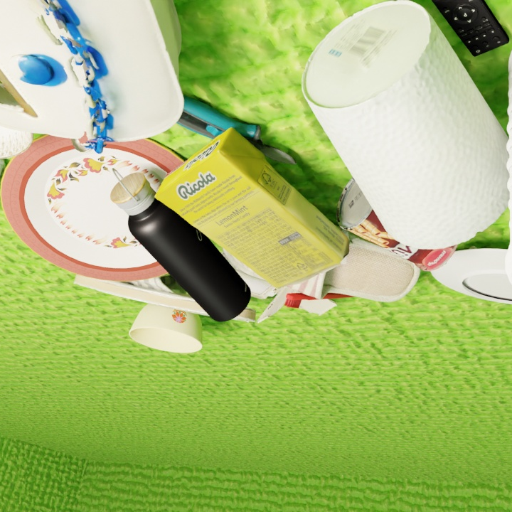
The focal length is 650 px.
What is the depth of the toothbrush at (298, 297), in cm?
87.6
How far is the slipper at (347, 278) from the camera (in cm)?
79.5
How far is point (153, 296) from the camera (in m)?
0.92
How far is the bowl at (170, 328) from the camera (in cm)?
107.2
